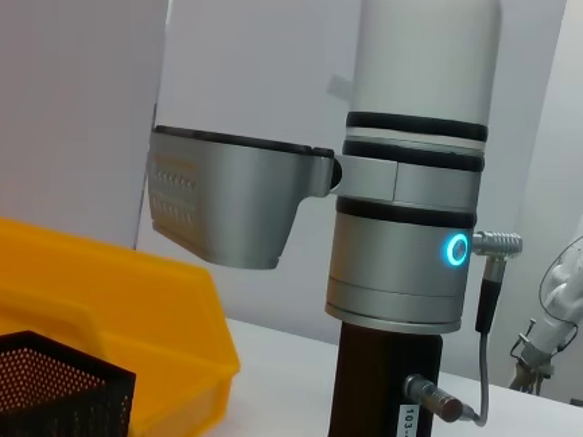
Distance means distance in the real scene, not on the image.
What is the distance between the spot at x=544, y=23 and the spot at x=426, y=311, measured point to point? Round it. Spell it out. twenty-two inches
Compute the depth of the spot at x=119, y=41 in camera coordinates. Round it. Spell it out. thirty-two inches
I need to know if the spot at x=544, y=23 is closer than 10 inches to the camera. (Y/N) N
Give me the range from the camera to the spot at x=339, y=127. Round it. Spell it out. thirty-four inches
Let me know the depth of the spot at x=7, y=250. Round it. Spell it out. twenty-four inches
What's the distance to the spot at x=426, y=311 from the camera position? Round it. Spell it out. thirteen inches
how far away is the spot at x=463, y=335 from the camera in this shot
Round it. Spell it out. thirty-four inches
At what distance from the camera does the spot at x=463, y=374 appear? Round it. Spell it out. thirty-four inches
